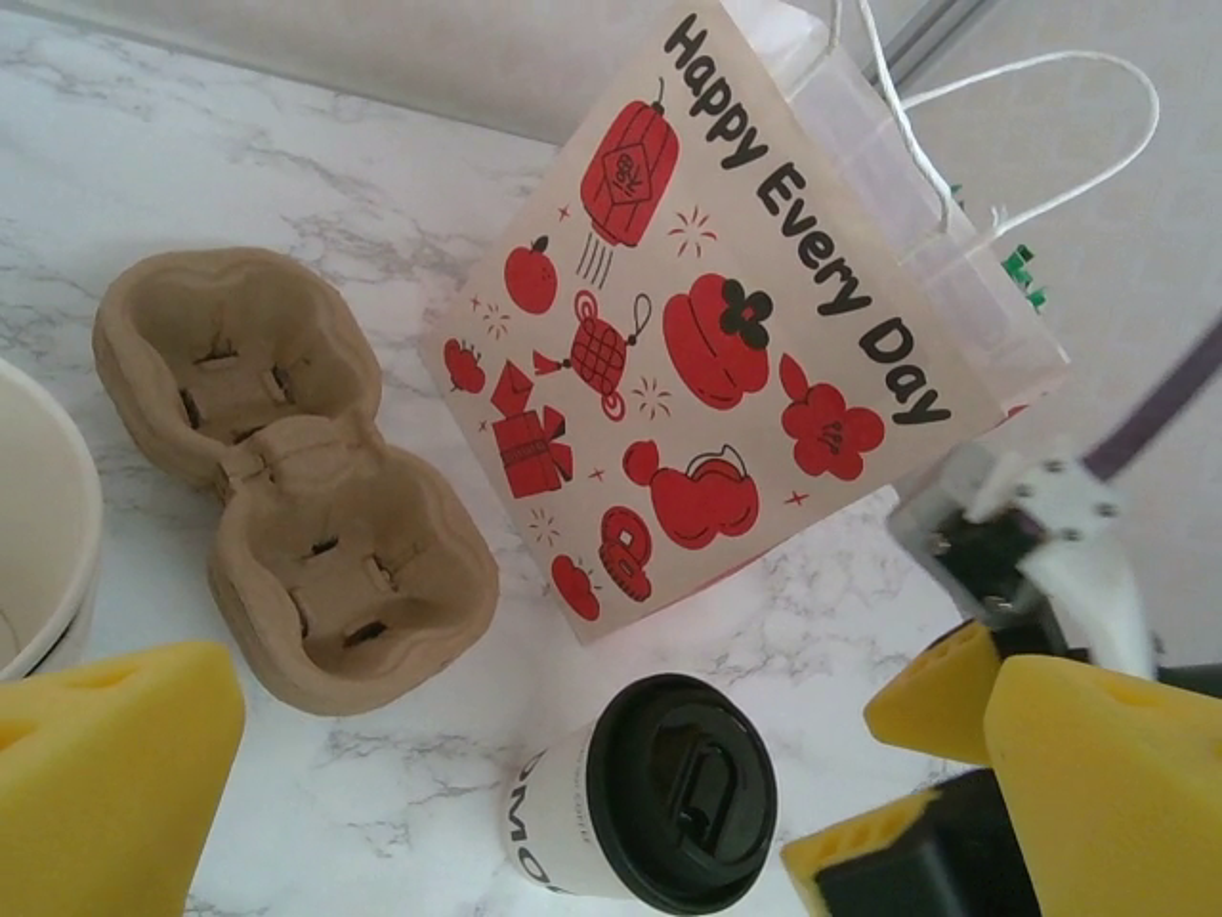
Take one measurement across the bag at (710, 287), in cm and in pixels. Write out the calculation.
Physical size ≈ 28.4 cm
Edges: (464, 432), (919, 166)
Size in the image = √((919 − 464)² + (432 − 166)²) = 527 px
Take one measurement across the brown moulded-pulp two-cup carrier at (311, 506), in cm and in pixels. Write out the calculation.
Physical size ≈ 21.4 cm
Edges: (168, 255), (413, 684)
Size in the image = √((413 − 168)² + (684 − 255)²) = 494 px
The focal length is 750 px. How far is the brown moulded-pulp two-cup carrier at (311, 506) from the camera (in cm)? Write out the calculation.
Distance from the camera = focal length × physical size ÷ size in the image = 750 × 21.4 ÷ 494 = 32.5 cm
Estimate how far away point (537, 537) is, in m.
0.436
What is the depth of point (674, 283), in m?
0.326
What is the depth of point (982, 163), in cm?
70.6
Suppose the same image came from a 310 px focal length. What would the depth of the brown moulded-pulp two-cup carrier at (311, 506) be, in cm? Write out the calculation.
Distance from the camera = focal length × physical size ÷ size in the image = 310 × 21.4 ÷ 494 = 13.4 cm
